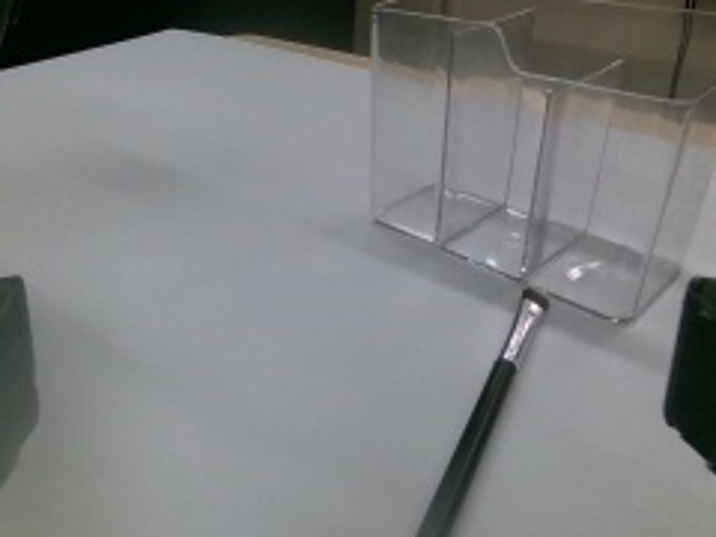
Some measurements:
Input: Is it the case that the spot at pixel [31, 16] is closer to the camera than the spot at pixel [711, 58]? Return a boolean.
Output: false
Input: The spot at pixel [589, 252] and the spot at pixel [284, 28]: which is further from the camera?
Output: the spot at pixel [284, 28]
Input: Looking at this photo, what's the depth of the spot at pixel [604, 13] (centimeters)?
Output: ~26.3 centimeters
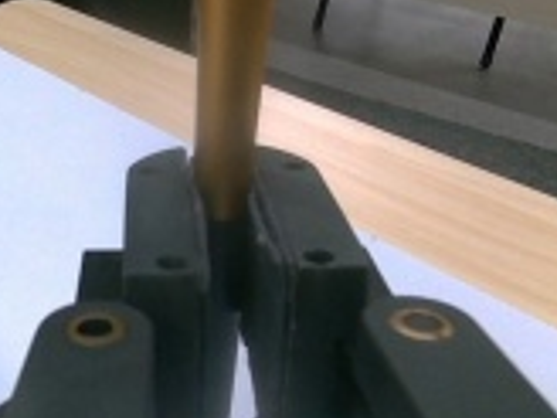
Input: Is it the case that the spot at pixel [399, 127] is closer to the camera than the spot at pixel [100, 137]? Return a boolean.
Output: false
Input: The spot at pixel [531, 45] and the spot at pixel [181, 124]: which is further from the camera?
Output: the spot at pixel [531, 45]
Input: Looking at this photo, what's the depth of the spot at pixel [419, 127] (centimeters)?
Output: ~163.6 centimeters
